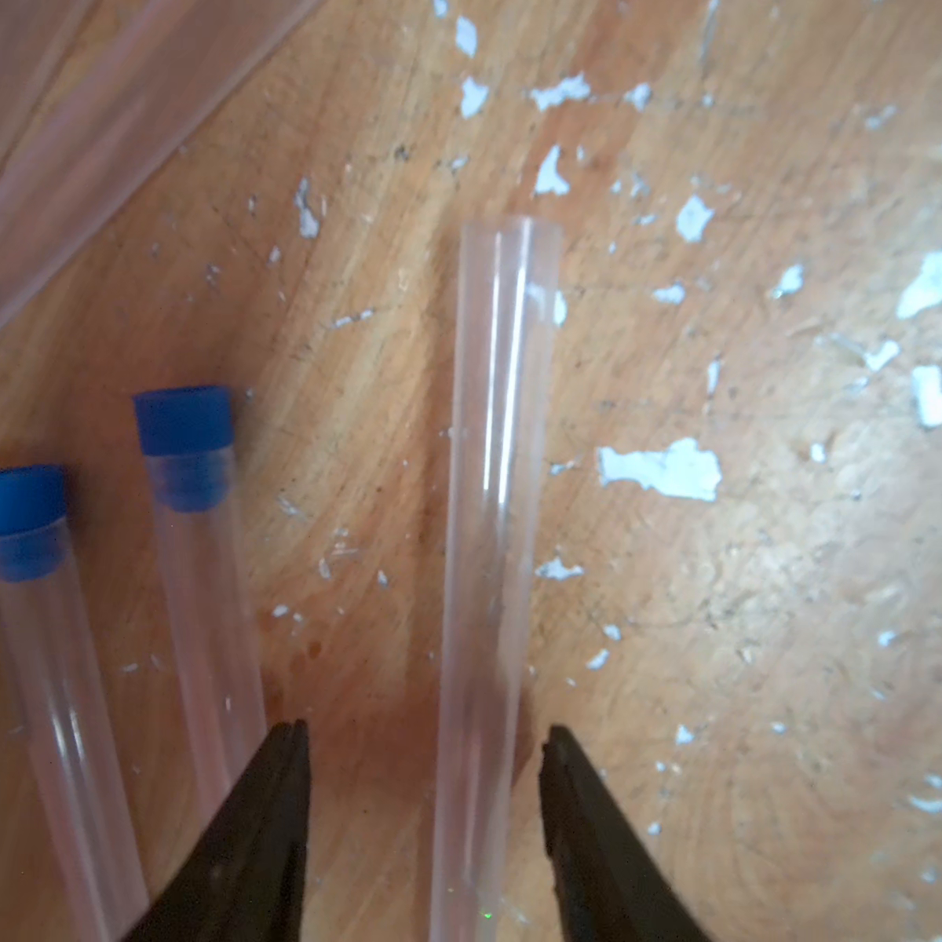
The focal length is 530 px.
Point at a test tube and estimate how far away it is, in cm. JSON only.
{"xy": [508, 253], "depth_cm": 8.8}
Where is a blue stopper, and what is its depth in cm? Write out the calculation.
Pixel: (16, 498)
Edge pixels: (13, 469), (28, 579)
Apparent size = √((28 − 13)² + (579 − 469)²) = 111 px
Physical size ≈ 2.1 cm
Distance from the camera = focal length × physical size / apparent size = 530 × 2.1 / 111 = 10.0 cm
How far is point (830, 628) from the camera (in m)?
0.090
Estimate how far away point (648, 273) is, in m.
0.085
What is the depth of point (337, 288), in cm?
9.4
